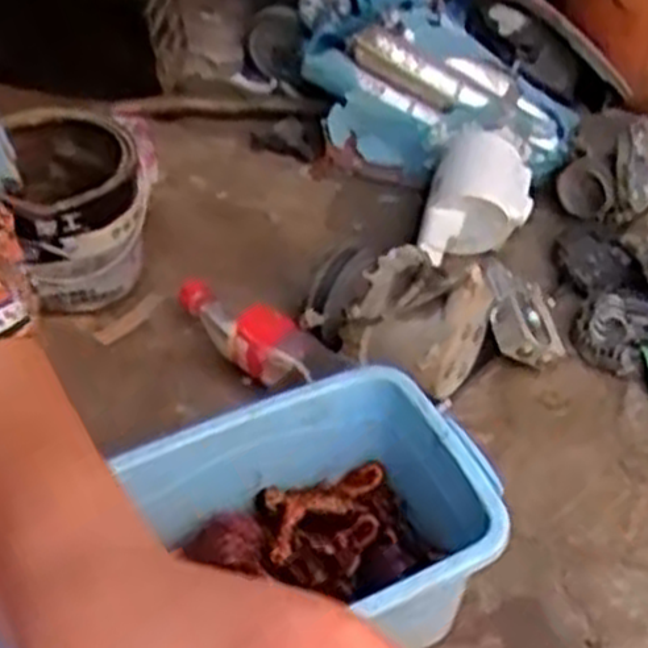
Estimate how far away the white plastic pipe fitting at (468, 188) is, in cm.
114.6
